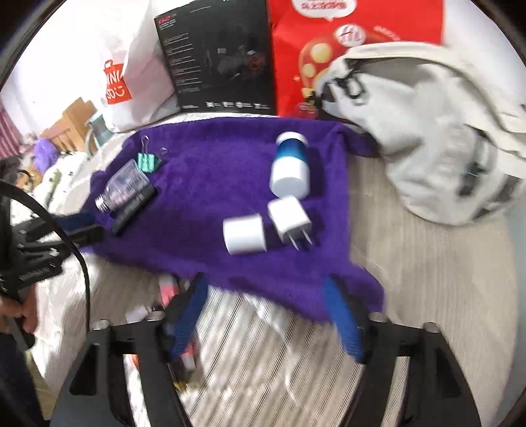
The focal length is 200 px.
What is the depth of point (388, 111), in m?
0.142
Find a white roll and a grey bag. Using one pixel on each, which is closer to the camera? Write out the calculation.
White roll: at (245, 234), depth ≈ 15.9 cm
Grey bag: at (427, 131), depth ≈ 11.9 cm
Comparison: 11.9 < 15.9
Closer to the camera: grey bag
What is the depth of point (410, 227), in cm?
18.1
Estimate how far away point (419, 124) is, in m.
0.129
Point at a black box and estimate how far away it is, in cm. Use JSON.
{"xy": [217, 59], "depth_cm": 23.9}
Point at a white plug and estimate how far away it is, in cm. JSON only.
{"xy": [289, 217], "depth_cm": 16.5}
